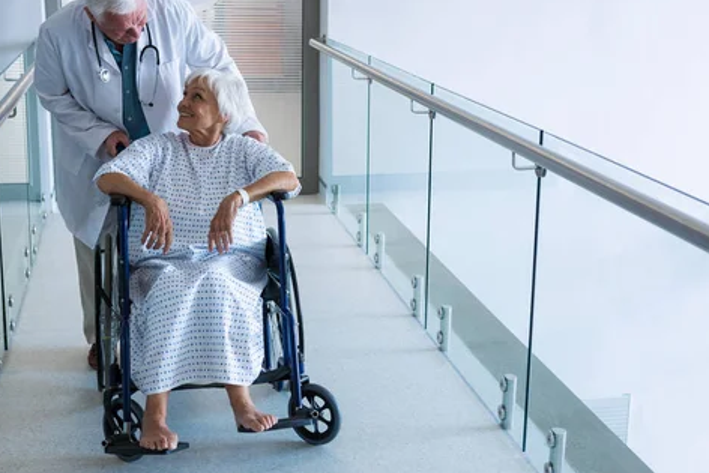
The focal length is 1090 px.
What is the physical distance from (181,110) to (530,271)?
112 centimetres

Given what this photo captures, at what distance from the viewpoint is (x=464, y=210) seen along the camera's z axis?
376cm

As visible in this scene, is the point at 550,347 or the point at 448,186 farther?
the point at 448,186

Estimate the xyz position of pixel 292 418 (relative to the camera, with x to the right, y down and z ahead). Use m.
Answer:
(-0.17, 0.50, 2.98)

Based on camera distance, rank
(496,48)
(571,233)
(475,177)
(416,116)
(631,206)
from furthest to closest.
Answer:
(496,48) > (416,116) > (475,177) > (571,233) > (631,206)

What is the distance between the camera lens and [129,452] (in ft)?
9.29

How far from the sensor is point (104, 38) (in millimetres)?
3360

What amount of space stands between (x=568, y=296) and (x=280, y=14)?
3.66 meters

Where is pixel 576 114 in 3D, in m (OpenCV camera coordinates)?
(1.34, -0.73, 6.56)

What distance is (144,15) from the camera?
10.7 ft

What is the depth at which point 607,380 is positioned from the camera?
9.54 ft

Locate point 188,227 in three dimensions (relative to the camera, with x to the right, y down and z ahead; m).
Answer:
(-0.48, -0.03, 3.15)

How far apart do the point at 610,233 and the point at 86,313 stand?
1.92m

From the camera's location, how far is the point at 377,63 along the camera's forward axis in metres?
4.84

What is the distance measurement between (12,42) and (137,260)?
2.71 metres

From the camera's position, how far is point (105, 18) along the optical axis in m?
3.19

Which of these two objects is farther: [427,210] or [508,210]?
[427,210]

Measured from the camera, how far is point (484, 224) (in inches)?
142

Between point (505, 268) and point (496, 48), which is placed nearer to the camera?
point (505, 268)

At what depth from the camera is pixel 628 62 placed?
21.7ft

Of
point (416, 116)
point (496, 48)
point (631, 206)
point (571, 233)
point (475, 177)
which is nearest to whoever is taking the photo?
point (631, 206)

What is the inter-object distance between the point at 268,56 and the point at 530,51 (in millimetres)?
1537

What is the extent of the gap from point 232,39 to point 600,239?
3.83m
